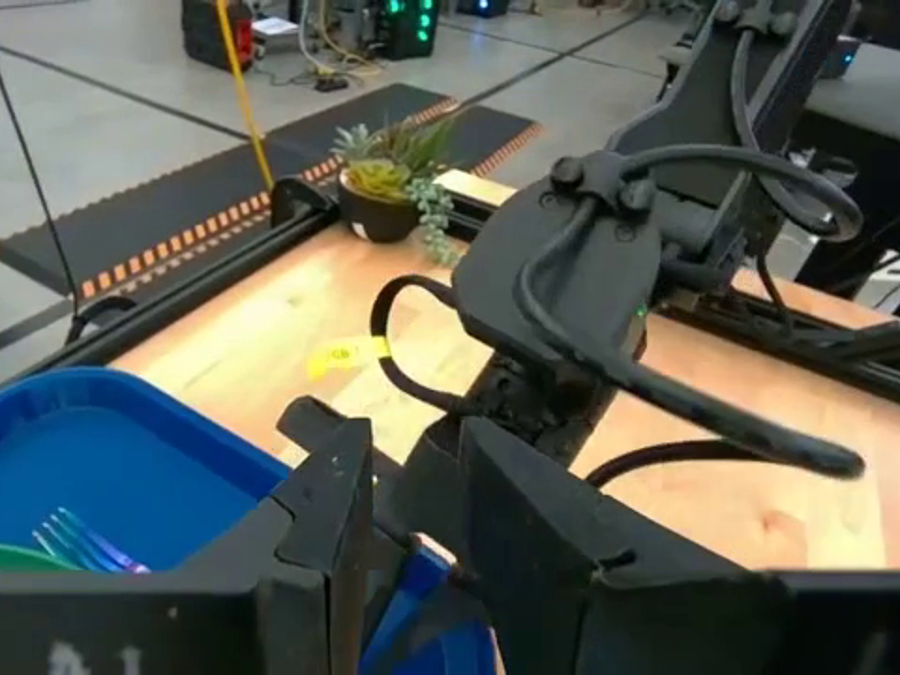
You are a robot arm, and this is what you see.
With respect to the gripper, is the fork at 72,542 located on the left or on the right?
left
What's the along-axis gap between the gripper tips and the fork at 72,542? Use inches. Round it.
7
Should the arm shift up or down, in the image from its camera, to be aimed at the fork at 72,542?
down
